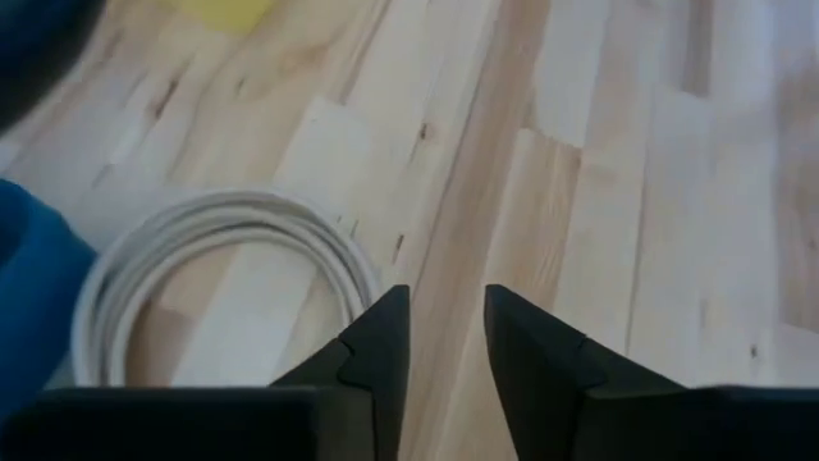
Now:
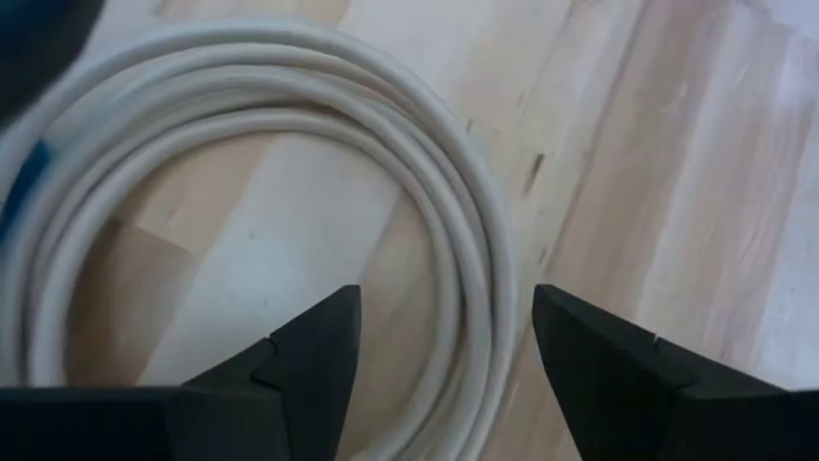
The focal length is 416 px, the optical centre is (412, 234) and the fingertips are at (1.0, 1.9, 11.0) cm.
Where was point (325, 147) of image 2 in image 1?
[269, 248]
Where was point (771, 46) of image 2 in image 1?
[545, 153]
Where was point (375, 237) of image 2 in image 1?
[303, 299]
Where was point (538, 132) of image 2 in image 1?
[399, 221]
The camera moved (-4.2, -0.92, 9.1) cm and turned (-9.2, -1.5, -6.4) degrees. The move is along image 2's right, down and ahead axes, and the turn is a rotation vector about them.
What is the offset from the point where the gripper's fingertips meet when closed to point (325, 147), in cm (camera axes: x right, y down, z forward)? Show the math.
Match in image 1: (269, 248)
Lens distortion: small
Without the rotation = (269, 248) rotated by (9.2, 1.5, 6.4) degrees = (283, 166)
Parallax in x = 283 - 325 = -42 px
Pixels from centre = 283 - 412 = -129 px
Depth = (focal length · move right - pixels from centre · move ahead) / parallax = (416 · (-4.2) - (-129) · 9.1) / (-42) = (-1747.2 - (-1173.9)) / (-42) = -573.3 / (-42) = 13.6 cm
Right of the camera = (x - centre x) · depth / focal length = (325 - 412) · 13.6 / 416 = -2.8 cm
Down from the camera = (y - centre y) · depth / focal length = (147 - 234) · 13.6 / 416 = -2.8 cm
Offset = (right, down, depth) - fingertips = (-2.8, -2.8, 13.6) - (1.0, 1.9, 11.0) = (-3.8, -4.7, 2.6) cm
If I closed now, would that point be between the fingertips? no
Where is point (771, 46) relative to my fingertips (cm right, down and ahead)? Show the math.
Match in image 1: (545, 153)
Lens distortion: small
Without the rotation = (545, 153) rotated by (9.2, 1.5, 6.4) degrees = (576, 97)
Parallax in x = 576 - 771 = -195 px
Pixels from centre = 576 - 412 = 164 px
Depth = (focal length · move right - pixels from centre · move ahead) / parallax = (416 · (-4.2) - 164 · 9.1) / (-195) = (-1747.2 - 1492.4) / (-195) = -3239.6 / (-195) = 16.6 cm
Right of the camera ≈ 14.5 cm
Down from the camera ≈ -7.6 cm
Offset = (right, down, depth) - fingertips = (14.5, -7.6, 16.6) - (1.0, 1.9, 11.0) = (13.5, -9.5, 5.6) cm
If I closed now, would that point be between the fingertips? no
